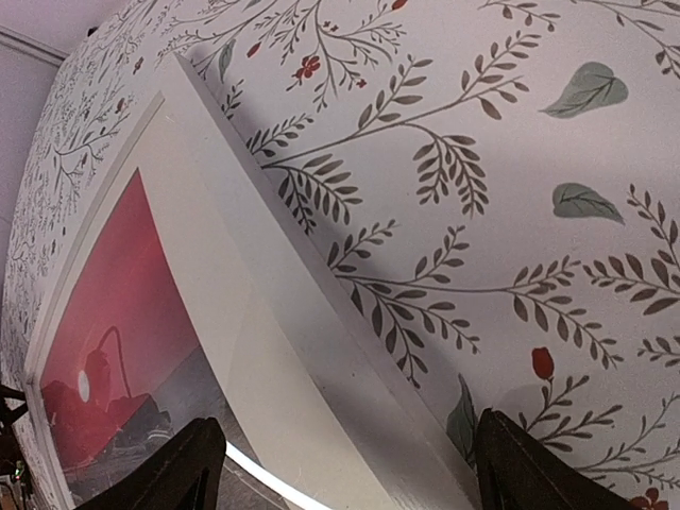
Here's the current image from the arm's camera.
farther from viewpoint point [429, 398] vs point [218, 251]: Point [218, 251]
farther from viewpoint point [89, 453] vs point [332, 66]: Point [89, 453]
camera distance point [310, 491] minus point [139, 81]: -0.13 meters
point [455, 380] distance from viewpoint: 0.10 meters
